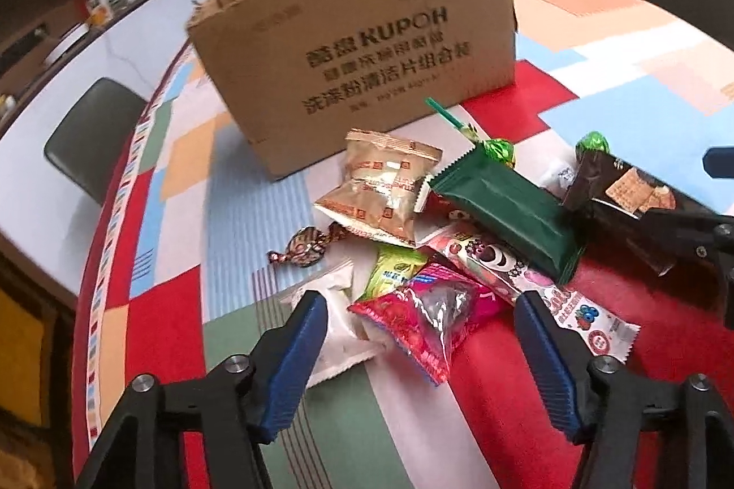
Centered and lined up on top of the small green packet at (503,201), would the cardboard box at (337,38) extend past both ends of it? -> Yes
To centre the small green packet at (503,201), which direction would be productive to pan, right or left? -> Right
